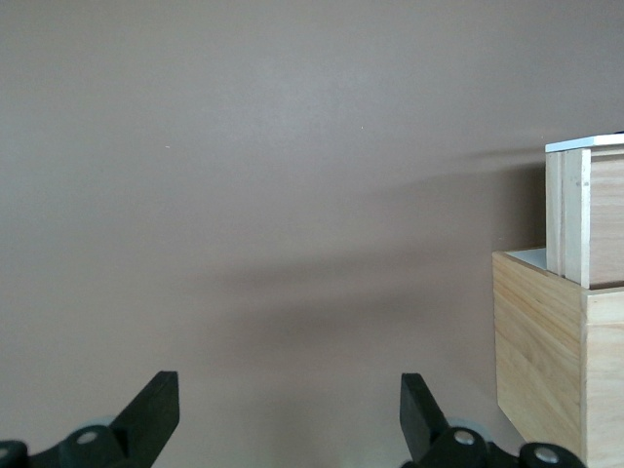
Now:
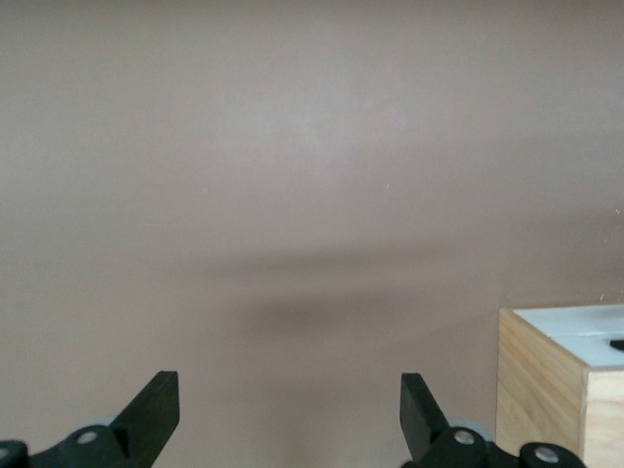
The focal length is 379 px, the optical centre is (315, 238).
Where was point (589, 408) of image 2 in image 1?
[590, 334]
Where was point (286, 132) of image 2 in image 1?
[247, 75]
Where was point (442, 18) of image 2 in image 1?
out of view
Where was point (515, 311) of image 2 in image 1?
[508, 253]
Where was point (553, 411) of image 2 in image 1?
[552, 348]
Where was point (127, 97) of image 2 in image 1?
[71, 48]
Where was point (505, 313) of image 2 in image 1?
[498, 256]
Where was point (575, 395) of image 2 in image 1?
[574, 324]
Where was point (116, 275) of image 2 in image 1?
[80, 245]
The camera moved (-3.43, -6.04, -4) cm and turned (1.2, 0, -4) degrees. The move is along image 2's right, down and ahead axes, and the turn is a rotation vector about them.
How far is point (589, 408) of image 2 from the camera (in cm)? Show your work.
In image 1: (590, 334)
Lens distortion: small
Corrected for the turn = (590, 334) rotated by (-1.2, 0, 4) degrees = (584, 362)
Disparity in y = 362 − 408 = -46 px
Pixels from centre = 362 − 238 = 124 px
Depth = (focal length × move down − pixels from centre × move ahead) ÷ disparity = (379 × (-6.04) − 124 × (-4)) ÷ (-46) = (-2289.16 − (-496)) ÷ (-46) = -1793.16 ÷ (-46) = 39.0 cm
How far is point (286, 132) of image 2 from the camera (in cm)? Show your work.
In image 1: (247, 75)
Lens distortion: small
Corrected for the turn = (247, 75) rotated by (-1.2, 0, 4) degrees = (259, 80)
Disparity in y = 80 − 132 = -52 px
Pixels from centre = 80 − 238 = -158 px
Depth = (focal length × move down − pixels from centre × move ahead) ÷ disparity = (379 × (-6.04) − (-158) × (-4)) ÷ (-52) = (-2289.16 − 632) ÷ (-52) = -2921.16 ÷ (-52) = 56.2 cm
